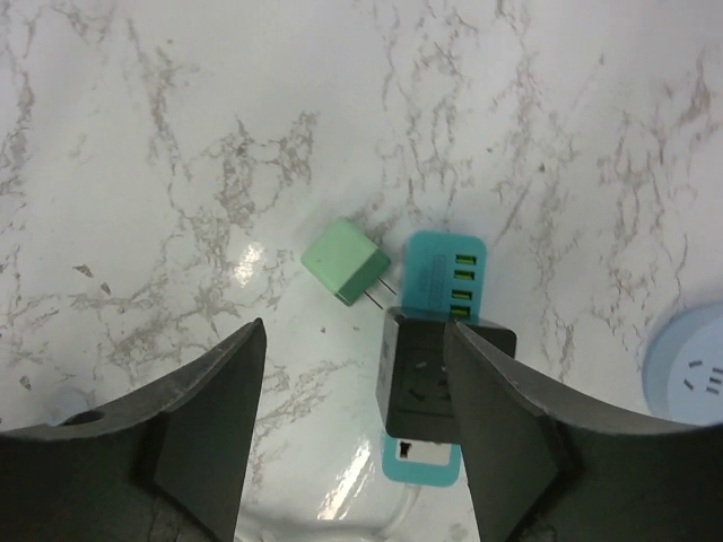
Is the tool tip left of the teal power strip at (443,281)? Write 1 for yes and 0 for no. 1
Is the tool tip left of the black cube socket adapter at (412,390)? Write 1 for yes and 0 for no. 1
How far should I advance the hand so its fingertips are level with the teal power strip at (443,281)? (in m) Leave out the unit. 0.090
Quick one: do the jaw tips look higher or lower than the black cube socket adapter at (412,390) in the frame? higher
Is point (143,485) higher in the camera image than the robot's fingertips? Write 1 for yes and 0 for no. 0
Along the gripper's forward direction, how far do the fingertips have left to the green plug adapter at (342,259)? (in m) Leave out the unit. 0.104
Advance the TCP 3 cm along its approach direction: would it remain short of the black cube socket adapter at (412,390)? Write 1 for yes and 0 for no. 0
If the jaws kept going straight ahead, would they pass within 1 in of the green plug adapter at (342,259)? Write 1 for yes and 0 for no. 0
